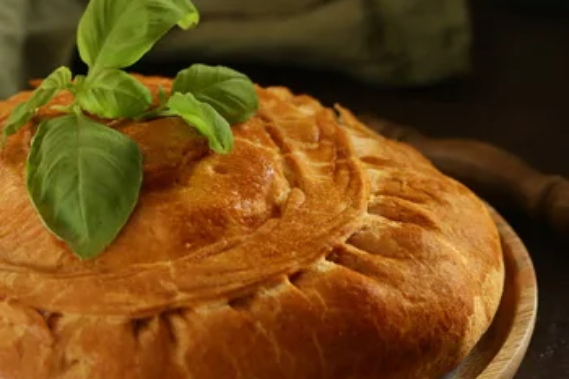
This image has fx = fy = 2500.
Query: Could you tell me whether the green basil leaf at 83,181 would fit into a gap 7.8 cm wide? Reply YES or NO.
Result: YES
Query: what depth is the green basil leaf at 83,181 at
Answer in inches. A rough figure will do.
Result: 31 in
